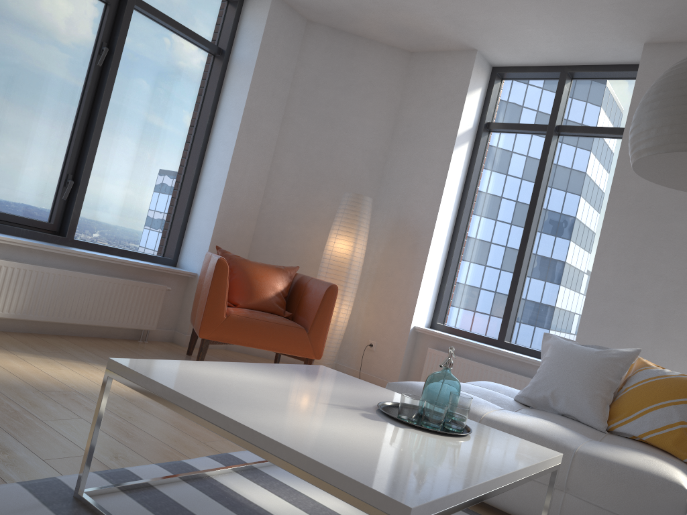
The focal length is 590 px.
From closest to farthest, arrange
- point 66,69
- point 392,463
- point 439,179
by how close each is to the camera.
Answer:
point 392,463 → point 66,69 → point 439,179

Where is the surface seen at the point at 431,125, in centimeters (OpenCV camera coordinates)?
(77, -115, 518)

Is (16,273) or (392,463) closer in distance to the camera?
(392,463)

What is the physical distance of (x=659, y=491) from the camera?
220 cm

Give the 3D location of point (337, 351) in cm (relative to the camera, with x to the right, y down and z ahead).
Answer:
(-5, 77, 490)

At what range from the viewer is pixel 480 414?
267 cm

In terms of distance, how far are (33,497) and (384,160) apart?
13.7 feet

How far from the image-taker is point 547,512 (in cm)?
203

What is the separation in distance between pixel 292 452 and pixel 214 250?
3694 mm

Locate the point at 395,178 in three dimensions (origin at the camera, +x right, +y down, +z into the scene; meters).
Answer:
(0.46, -0.70, 5.30)

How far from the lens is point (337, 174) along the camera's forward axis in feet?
17.5

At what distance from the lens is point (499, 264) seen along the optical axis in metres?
5.10

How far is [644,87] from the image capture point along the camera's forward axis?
422cm

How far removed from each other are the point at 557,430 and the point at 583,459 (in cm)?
23

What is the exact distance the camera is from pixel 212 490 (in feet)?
6.91

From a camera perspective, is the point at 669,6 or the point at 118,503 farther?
the point at 669,6

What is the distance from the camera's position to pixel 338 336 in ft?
15.9

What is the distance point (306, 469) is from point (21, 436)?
1.42 m

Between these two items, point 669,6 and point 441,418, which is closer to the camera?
point 441,418

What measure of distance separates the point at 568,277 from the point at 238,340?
2657mm

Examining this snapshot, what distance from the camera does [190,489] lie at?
2.07m

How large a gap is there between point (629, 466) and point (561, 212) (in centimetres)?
291

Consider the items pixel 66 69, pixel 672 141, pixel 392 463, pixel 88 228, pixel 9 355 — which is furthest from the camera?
pixel 88 228
